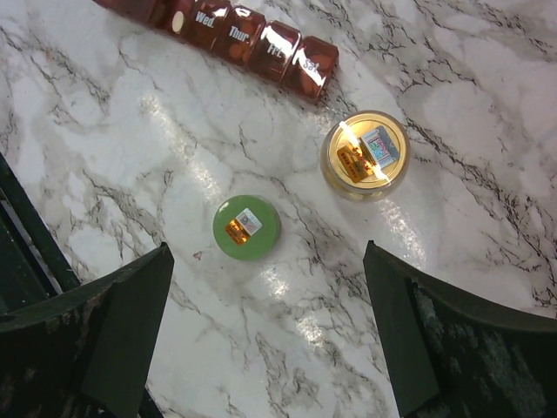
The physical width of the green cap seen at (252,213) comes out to 51 mm.
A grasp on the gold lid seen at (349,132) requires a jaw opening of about 38 mm.
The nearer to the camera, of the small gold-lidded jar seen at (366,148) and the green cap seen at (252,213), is the small gold-lidded jar.
